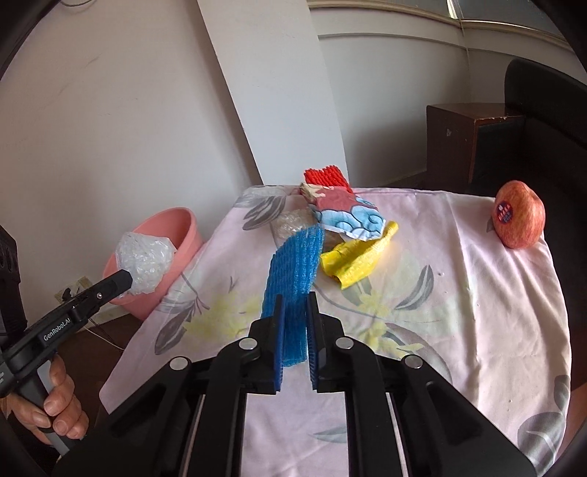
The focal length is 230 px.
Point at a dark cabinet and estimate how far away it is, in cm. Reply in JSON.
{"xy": [466, 139], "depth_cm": 42.0}
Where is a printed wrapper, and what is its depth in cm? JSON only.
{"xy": [349, 217], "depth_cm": 22.6}
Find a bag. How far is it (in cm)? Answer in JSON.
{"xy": [145, 259], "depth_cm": 17.5}
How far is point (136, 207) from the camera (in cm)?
67.6
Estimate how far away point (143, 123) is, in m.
0.521
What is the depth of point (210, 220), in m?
0.805
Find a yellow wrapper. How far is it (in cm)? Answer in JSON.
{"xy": [356, 257], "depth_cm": 22.1}
